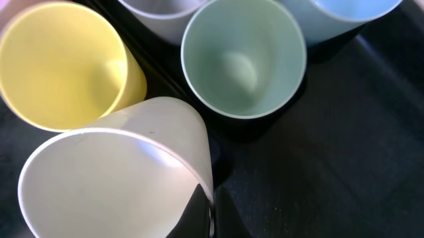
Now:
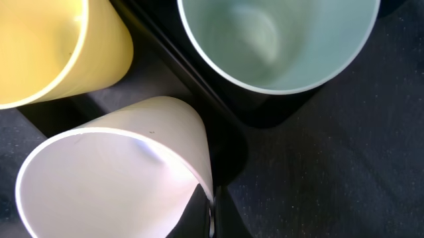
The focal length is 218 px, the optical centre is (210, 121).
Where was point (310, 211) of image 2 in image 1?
[290, 212]
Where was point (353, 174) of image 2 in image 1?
[323, 180]
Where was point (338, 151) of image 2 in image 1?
[309, 161]
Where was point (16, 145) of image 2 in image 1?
hidden
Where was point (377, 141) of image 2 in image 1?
[340, 152]
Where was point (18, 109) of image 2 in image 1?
hidden
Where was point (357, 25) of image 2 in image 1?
[295, 73]
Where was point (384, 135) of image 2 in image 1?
[345, 147]
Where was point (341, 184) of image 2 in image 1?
[314, 189]
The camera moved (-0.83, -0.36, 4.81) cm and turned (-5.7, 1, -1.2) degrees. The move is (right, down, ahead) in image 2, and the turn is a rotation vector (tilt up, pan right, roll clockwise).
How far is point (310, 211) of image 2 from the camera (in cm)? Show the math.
Same point in image 1: (290, 212)
Lens distortion: small
Corrected for the turn = (290, 212) rotated by (5.7, -1, 1.2) degrees = (281, 189)
Parallax in x = 281 - 310 = -29 px
Pixels from centre = 281 - 210 = 71 px
Depth = (focal length * move right - pixels from centre * move ahead) / parallax = (218 * (-0.83) - 71 * 4.81) / (-29) = (-180.94 - 341.51) / (-29) = -522.45 / (-29) = 18.0 cm
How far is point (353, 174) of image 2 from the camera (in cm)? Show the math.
Same point in image 1: (323, 180)
Lens distortion: small
Corrected for the turn = (323, 180) rotated by (5.7, -1, 1.2) degrees = (315, 159)
Parallax in x = 315 - 353 = -38 px
Pixels from centre = 315 - 210 = 105 px
Depth = (focal length * move right - pixels from centre * move ahead) / parallax = (218 * (-0.83) - 105 * 4.81) / (-38) = (-180.94 - 505.05) / (-38) = -685.99 / (-38) = 18.1 cm
